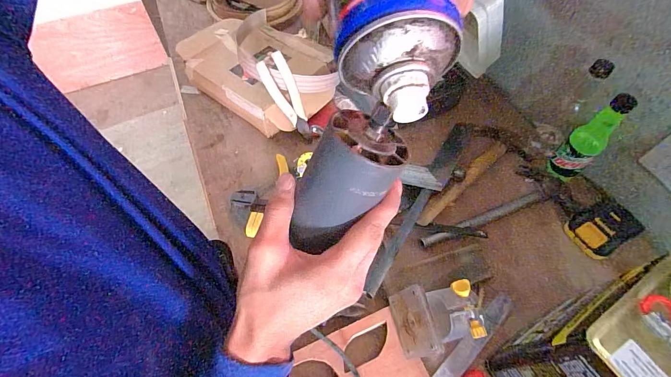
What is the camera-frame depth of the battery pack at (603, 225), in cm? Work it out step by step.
Edges: (577, 244), (627, 209)
Real size parallel to the image plane ≈ 10.8 cm
Size in the image = √((627 - 577)² + (244 - 209)²) = 61 px
Focal length ≈ 340 px
Distance from the camera = focal length · real size / size in the image = 340 · 10.8 / 61 = 60.2 cm
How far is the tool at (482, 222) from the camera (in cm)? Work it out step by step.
Edges: (420, 245), (544, 193)
Real size parallel to the image plane ≈ 25.0 cm
Size in the image = √((544 - 420)² + (245 - 193)²) = 134 px
Distance from the camera = focal length · real size / size in the image = 340 · 25.0 / 134 = 63.4 cm
